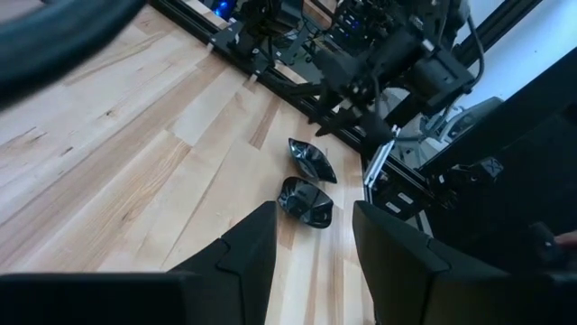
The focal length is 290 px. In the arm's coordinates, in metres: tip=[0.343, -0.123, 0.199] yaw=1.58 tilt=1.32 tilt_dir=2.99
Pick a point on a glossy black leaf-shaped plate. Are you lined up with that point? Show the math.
Glossy black leaf-shaped plate: pixel (305, 202)
Spot straight below the gripper: below the picture
Error right in the picture ≈ 0.123 m
Error up in the picture ≈ 0.225 m
Picture right, in the arm's axes = (cos(yaw), sin(yaw)) = (cos(1.58), sin(1.58)) = (-0.009, 1.000)
Picture up, in the arm's axes = (-sin(yaw), cos(yaw)) = (-1.000, -0.009)
Move = error right × picture right + error up × picture up = 0.123 × (-0.009, 1.000) + 0.225 × (-1.000, -0.009) = (-0.226, 0.121) m
Goal = tip + move = (0.343, -0.123) + (-0.226, 0.121) = (0.117, -0.002) m
Distance to move = √((-0.226)² + 0.121²) = 0.256 m
Lined up (within 0.02 m)? 0.256 ≥ 0.02, so no
